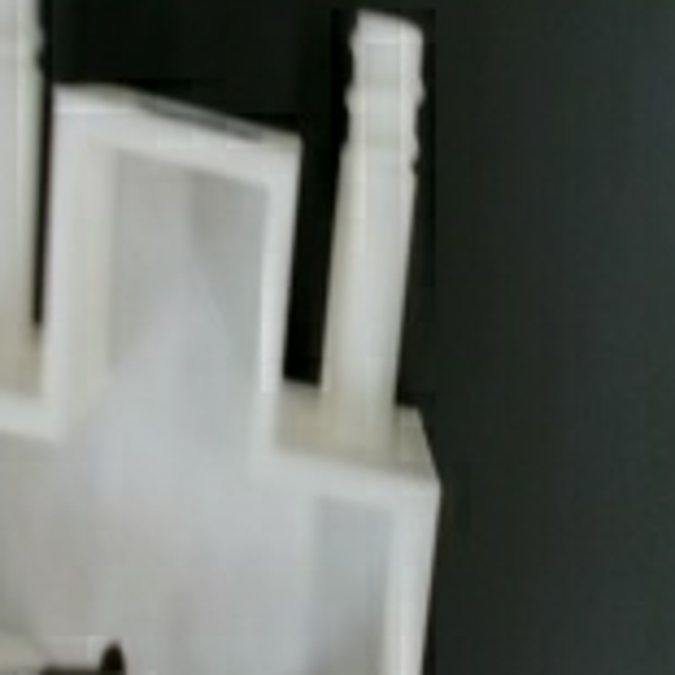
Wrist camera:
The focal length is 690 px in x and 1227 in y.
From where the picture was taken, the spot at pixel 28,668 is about 15.0 cm away.
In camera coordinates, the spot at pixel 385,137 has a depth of 12.8 cm.
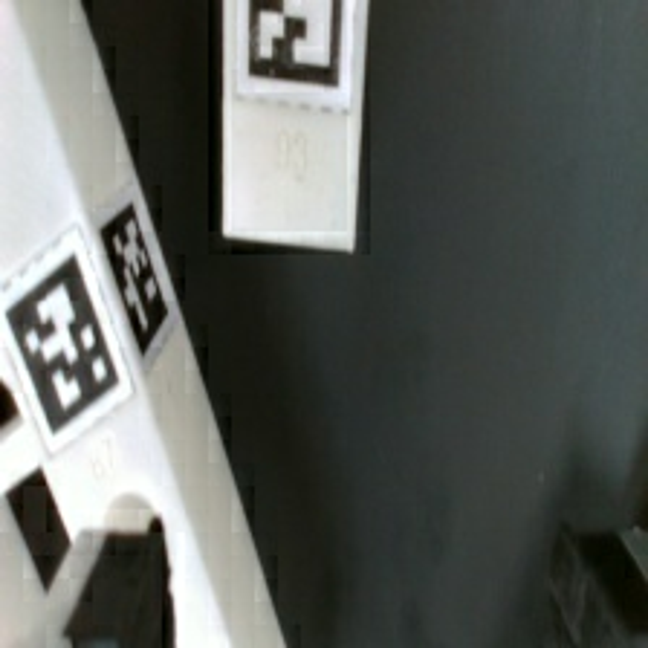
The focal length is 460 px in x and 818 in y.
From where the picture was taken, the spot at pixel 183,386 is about 13.3 cm away.
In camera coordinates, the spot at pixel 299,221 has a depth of 10.7 cm.
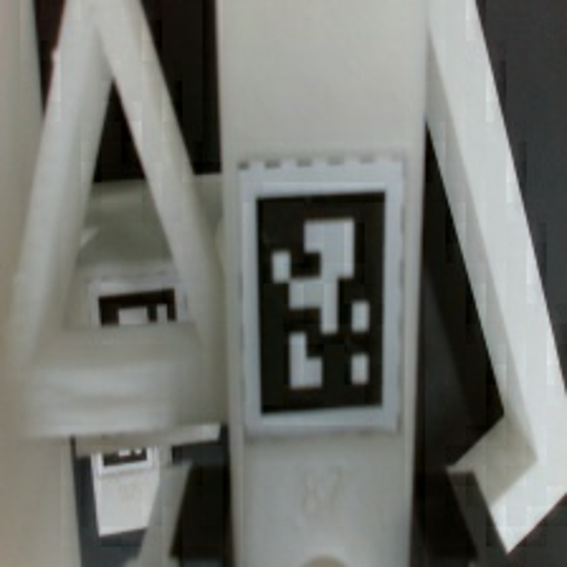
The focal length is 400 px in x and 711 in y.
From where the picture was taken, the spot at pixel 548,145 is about 21.4 cm away.
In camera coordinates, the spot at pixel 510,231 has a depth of 19.1 cm.
